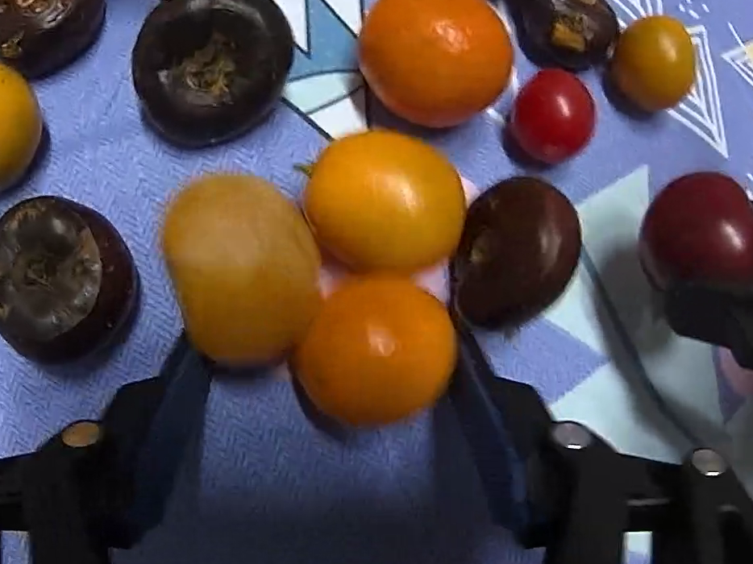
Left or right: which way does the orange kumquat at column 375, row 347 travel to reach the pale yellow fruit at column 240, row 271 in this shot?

left

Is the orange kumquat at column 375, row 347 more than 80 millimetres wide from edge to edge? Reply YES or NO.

NO

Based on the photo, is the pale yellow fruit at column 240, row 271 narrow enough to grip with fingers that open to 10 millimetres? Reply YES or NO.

NO

